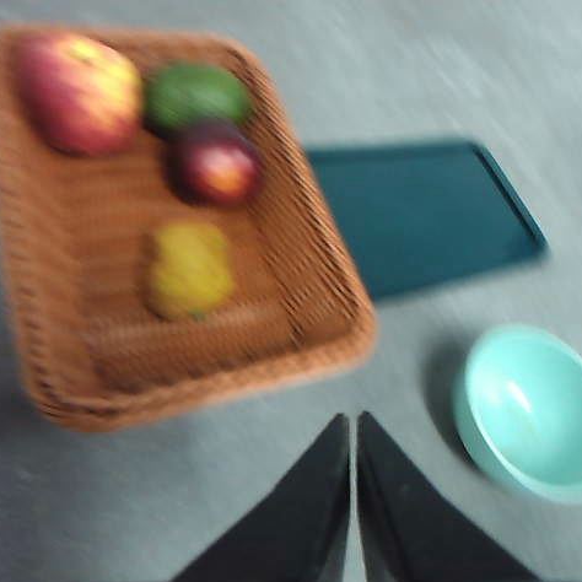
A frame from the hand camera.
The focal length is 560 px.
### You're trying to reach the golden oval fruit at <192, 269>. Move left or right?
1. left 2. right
1

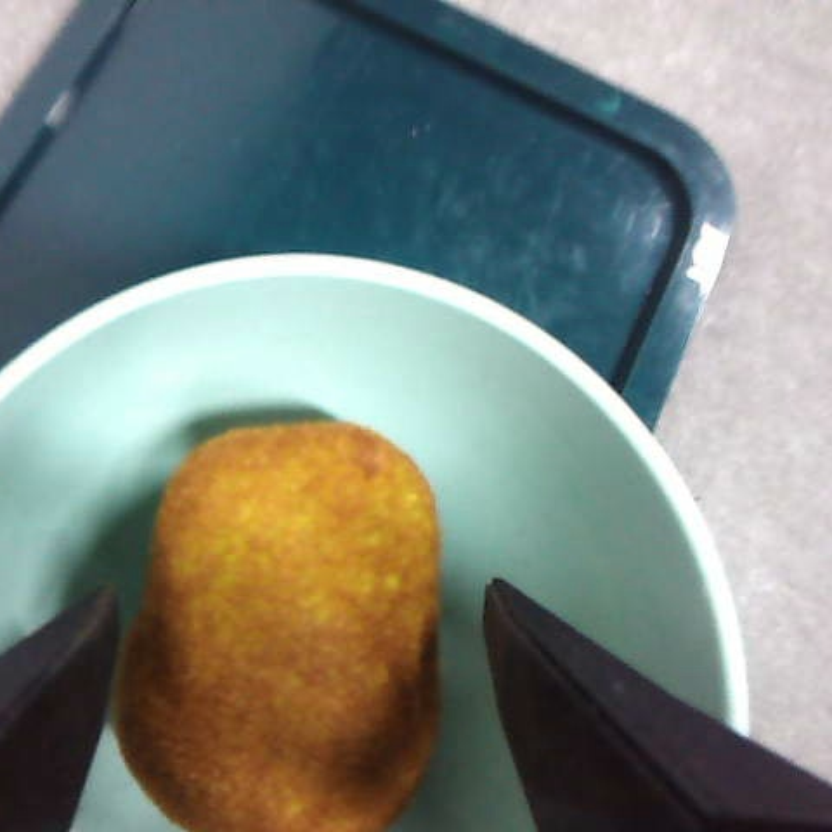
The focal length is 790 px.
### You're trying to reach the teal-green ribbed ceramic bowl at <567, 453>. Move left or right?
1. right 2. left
1

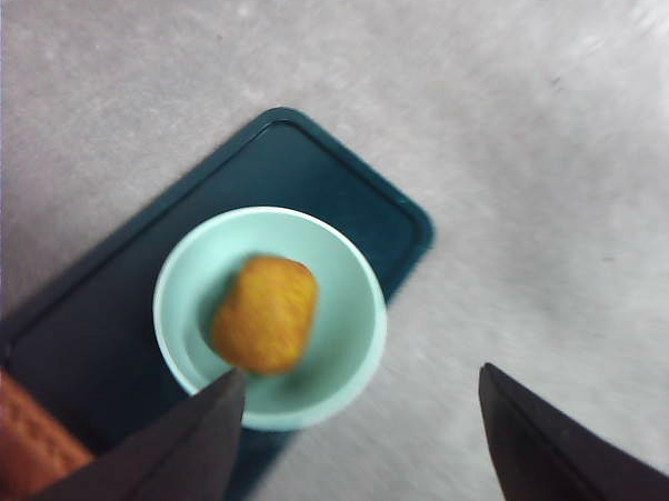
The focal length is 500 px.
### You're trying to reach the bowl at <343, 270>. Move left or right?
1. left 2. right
1

